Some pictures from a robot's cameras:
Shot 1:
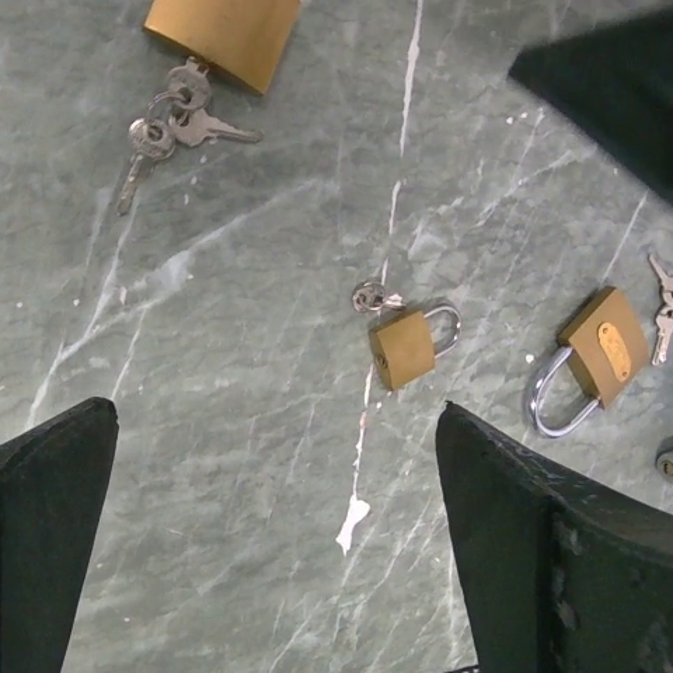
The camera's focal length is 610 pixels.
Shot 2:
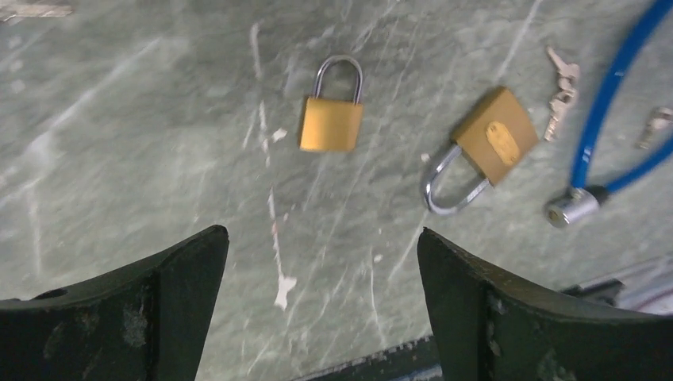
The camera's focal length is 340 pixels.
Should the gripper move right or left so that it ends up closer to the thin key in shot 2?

right

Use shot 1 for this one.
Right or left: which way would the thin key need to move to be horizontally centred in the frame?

left

